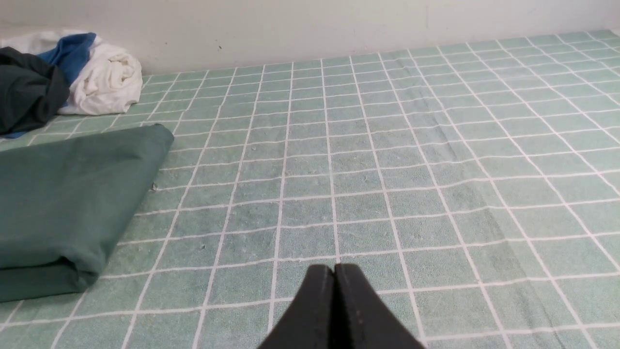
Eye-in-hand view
Which is closest to the camera between the spot at pixel (200,95) and the spot at pixel (175,267)?
The spot at pixel (175,267) is the nearer one.

Give me the range from the camera to the spot at pixel (369,73).
Depth: 66.4 cm.

Could you estimate how far the spot at pixel (4,62) is from the camera?
The spot at pixel (4,62) sits about 61.7 cm away.

Between the spot at pixel (364,305) and the spot at pixel (66,87), how much farther out is the latter?
Approximately 55.1 cm.

How far into the scene is the spot at pixel (187,245), counting from the camera?
Somewhere near 36.8 cm.

I'm wondering how far the spot at pixel (175,267) is from the spot at pixel (369,73).
Looks like 43.5 cm.

